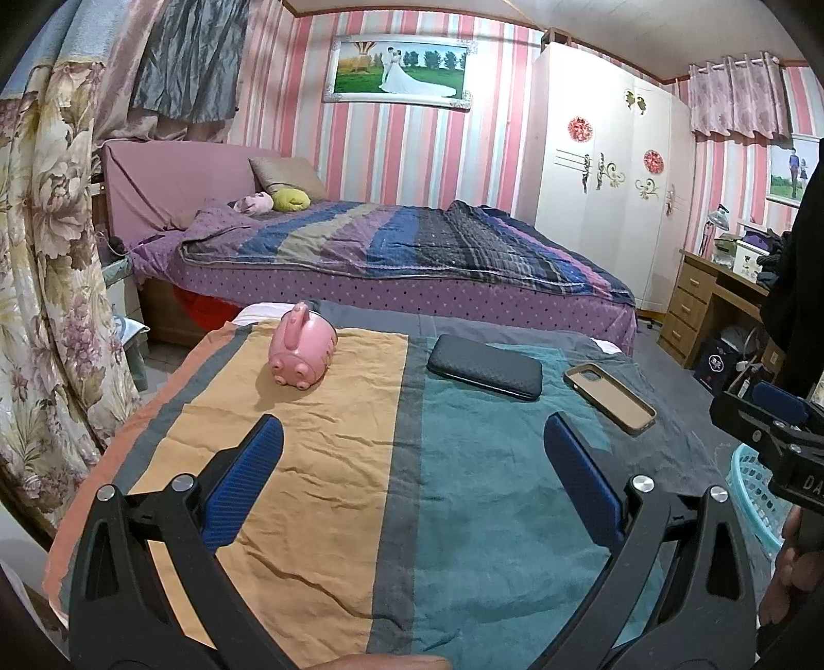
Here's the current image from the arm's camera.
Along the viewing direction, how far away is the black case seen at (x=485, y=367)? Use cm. 41.2
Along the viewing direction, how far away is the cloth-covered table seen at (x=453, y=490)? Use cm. 25.5
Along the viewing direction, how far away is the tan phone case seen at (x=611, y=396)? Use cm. 38.7
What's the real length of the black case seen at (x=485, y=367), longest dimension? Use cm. 15.6
